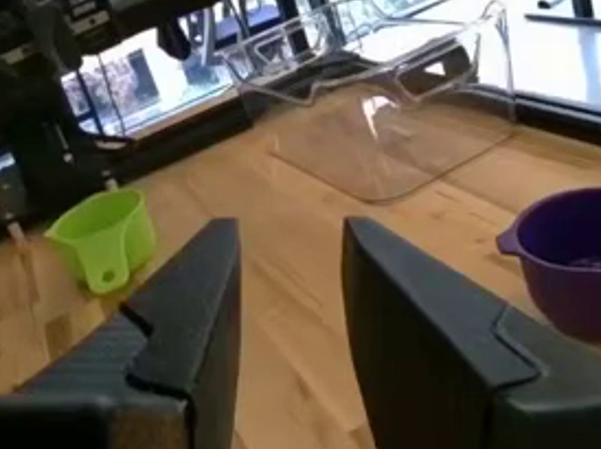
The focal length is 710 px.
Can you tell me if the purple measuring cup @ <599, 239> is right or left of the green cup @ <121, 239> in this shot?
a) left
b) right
b
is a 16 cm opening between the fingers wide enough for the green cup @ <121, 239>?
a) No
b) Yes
b
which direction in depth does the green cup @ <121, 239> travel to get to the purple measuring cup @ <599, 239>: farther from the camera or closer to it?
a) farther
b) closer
b
